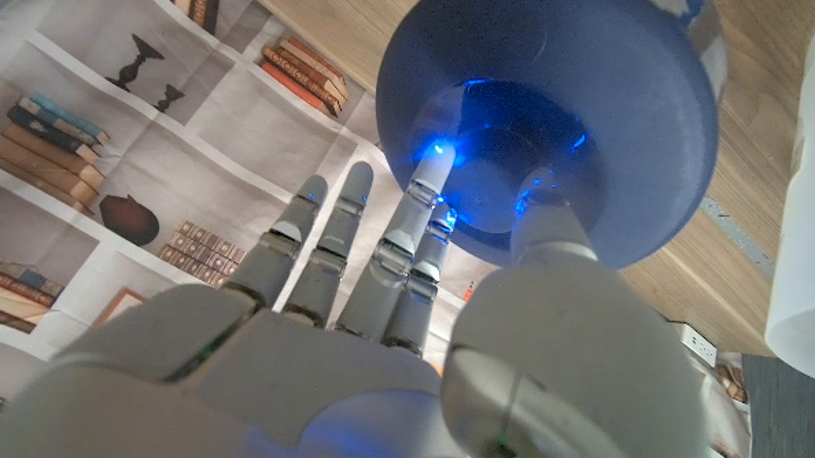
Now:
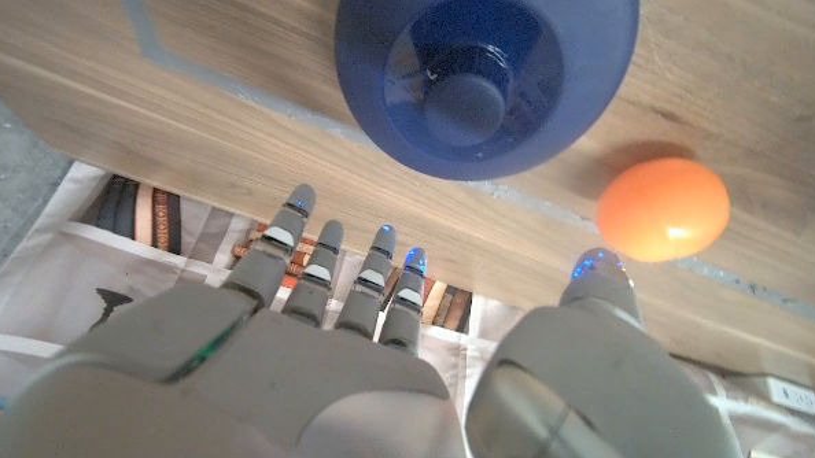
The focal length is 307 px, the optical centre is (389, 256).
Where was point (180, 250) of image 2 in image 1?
[214, 31]
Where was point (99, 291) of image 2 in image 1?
[134, 37]
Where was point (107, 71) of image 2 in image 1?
out of view
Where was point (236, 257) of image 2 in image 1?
[265, 59]
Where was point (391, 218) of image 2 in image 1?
hidden
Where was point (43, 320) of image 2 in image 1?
[80, 41]
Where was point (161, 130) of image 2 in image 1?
out of view
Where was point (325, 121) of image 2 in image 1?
out of view
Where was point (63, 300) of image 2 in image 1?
[101, 32]
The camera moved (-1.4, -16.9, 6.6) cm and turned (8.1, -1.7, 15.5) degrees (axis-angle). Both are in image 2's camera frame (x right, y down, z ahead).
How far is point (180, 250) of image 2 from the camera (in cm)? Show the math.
Match in image 1: (214, 31)
Lens distortion: small, but non-square pixels can throw off triangulation
Depth ≈ 47.4 cm
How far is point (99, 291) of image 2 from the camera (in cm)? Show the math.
Match in image 1: (134, 37)
Lens distortion: small, but non-square pixels can throw off triangulation
Depth ≈ 43.1 cm
